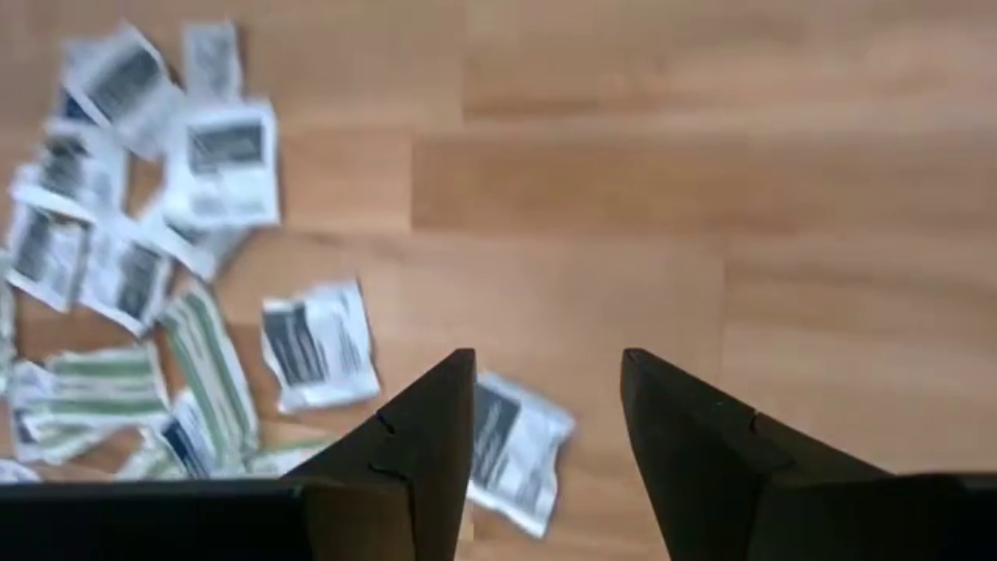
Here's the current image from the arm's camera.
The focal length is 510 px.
In the picture, is the green-white strip sachet at (198, 340) further left or further right than the white printed sachet at (524, 427)? left
If the green-white strip sachet at (198, 340) were slid to the white printed sachet at (524, 427), which way would it move in the image, down or up? down
If the gripper moves 4.4 inches straight forward, do its fingertips overshoot the position level with the white printed sachet at (524, 427)? Yes.
